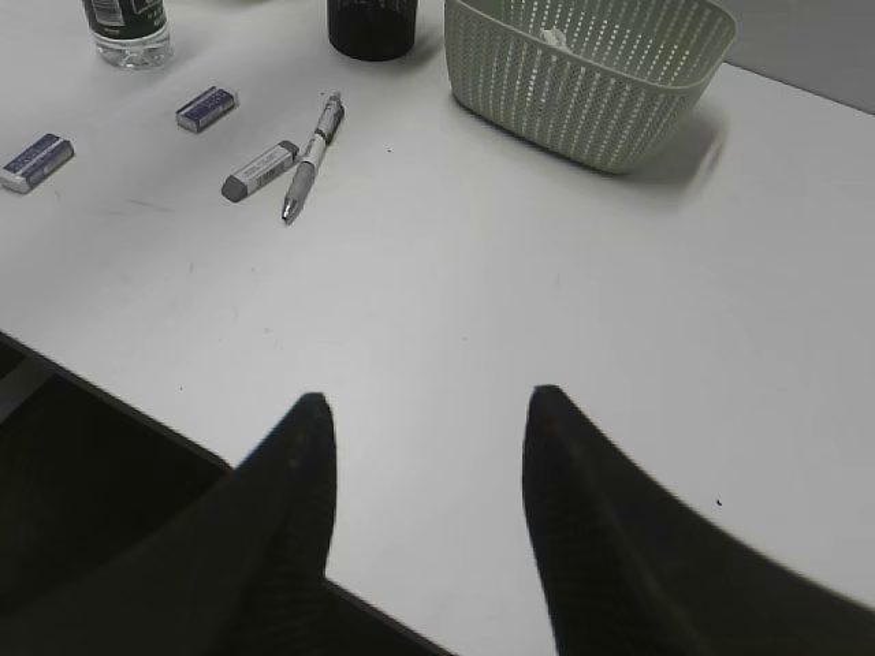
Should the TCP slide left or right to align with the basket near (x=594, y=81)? right
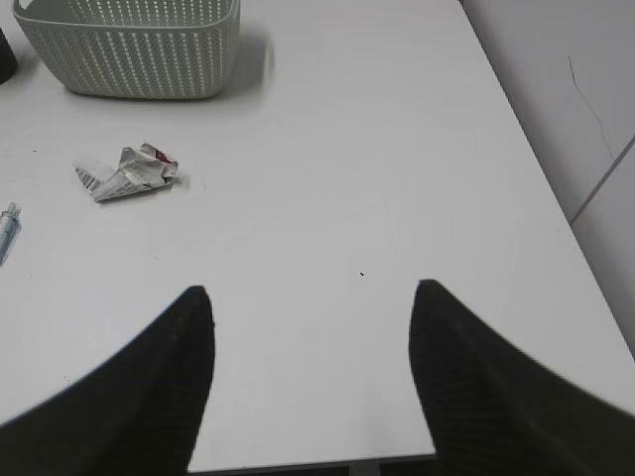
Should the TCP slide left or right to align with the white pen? left
